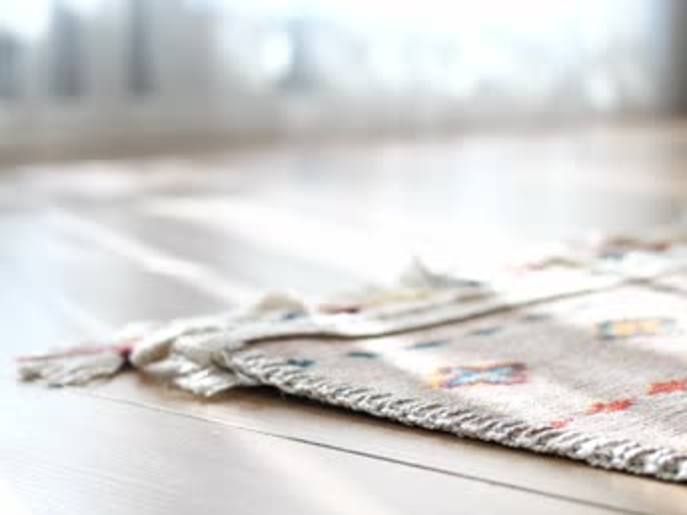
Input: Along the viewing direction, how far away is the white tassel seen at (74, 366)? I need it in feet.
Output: The white tassel seen at (74, 366) lies at roughly 4.4 feet from the camera.
